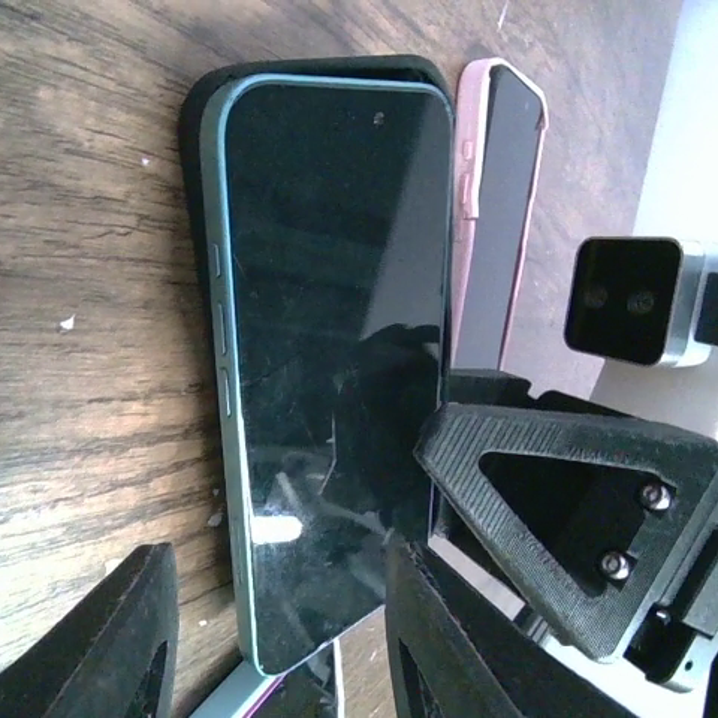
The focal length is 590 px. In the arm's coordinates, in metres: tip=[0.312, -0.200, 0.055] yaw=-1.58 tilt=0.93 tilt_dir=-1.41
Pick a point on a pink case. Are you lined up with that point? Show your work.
Pink case: pixel (500, 196)
Spot straight below the gripper: (100, 490)
Error right in the image ~ 0.195 m
Error up in the image ~ 0.055 m
Image right, in the arm's axes = (cos(yaw), sin(yaw)) = (cos(-1.58), sin(-1.58)) = (-0.009, -1.000)
Image up, in the arm's axes = (-sin(yaw), cos(yaw)) = (1.000, -0.009)
Move = error right * image right + error up * image up = 0.195 * (-0.009, -1.000) + 0.055 * (1.000, -0.009) = (0.053, -0.195) m
Goal = tip + move = (0.312, -0.200) + (0.053, -0.195) = (0.365, -0.395) m
Length of the move = sqrt(0.053**2 + (-0.195)**2) = 0.202 m
Lined up (within 0.02 m)? 0.202 >= 0.02, so no
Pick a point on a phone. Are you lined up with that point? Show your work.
Phone: pixel (332, 331)
Spot straight below the gripper: (100, 490)
Error right in the image ~ 0.055 m
Error up in the image ~ 0.027 m
Image right, in the arm's axes = (cos(yaw), sin(yaw)) = (cos(-1.58), sin(-1.58)) = (-0.009, -1.000)
Image up, in the arm's axes = (-sin(yaw), cos(yaw)) = (1.000, -0.009)
Move = error right * image right + error up * image up = 0.055 * (-0.009, -1.000) + 0.027 * (1.000, -0.009) = (0.027, -0.055) m
Goal = tip + move = (0.312, -0.200) + (0.027, -0.055) = (0.339, -0.255) m
Length of the move = sqrt(0.027**2 + (-0.055)**2) = 0.061 m
Lined up (within 0.02 m)? 0.061 >= 0.02, so no
